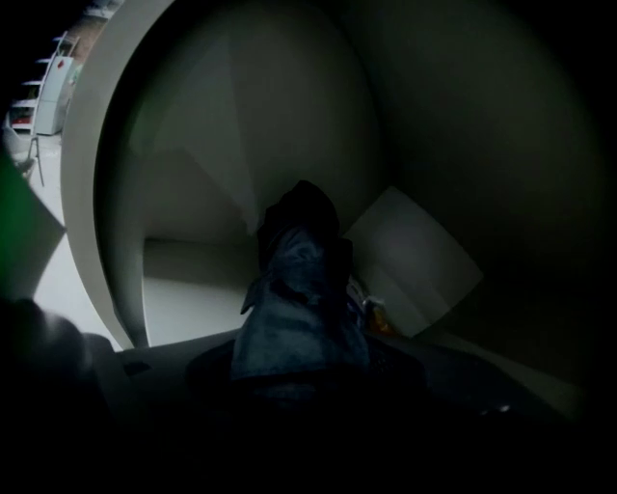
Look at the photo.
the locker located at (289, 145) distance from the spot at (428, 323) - 38.9 centimeters.
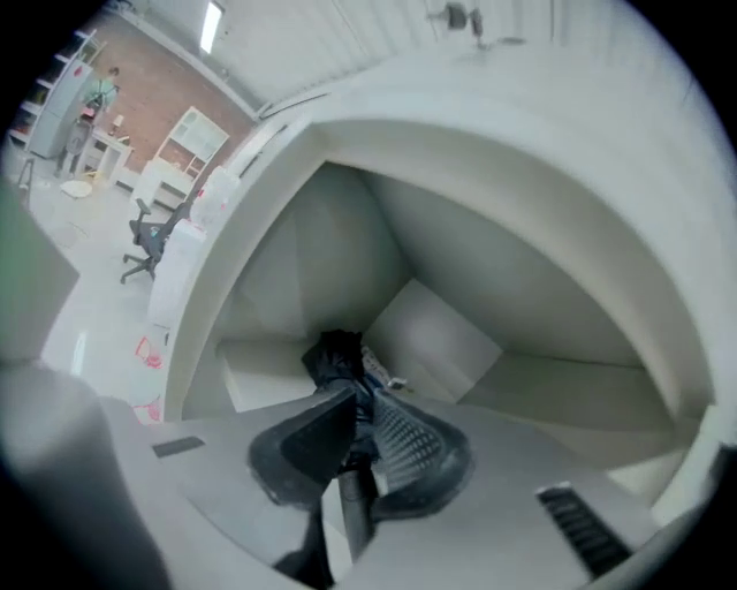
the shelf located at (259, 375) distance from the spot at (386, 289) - 27.7 centimeters.
